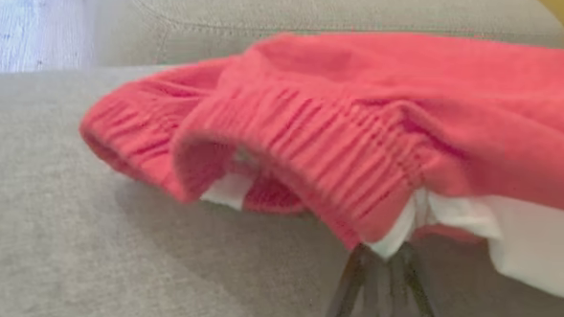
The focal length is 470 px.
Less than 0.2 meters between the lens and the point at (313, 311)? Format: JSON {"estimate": true}
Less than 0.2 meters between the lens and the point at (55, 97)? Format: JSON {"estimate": false}
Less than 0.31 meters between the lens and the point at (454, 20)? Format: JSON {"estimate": false}
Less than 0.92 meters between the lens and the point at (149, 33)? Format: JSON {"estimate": true}
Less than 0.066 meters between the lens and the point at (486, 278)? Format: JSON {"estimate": false}
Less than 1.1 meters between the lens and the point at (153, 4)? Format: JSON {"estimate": true}
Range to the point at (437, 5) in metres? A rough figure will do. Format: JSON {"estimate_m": 0.52}
